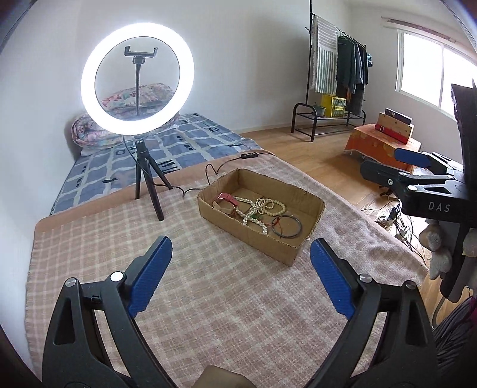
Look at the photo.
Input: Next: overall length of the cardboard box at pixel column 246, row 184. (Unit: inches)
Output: 10.4 in
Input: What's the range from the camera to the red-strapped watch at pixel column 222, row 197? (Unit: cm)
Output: 40.3 cm
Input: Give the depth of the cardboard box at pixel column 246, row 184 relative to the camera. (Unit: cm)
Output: 52.1 cm
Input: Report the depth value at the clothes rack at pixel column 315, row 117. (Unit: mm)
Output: 1681 mm
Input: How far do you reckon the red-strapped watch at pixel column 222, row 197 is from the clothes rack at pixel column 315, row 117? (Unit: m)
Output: 1.692 m
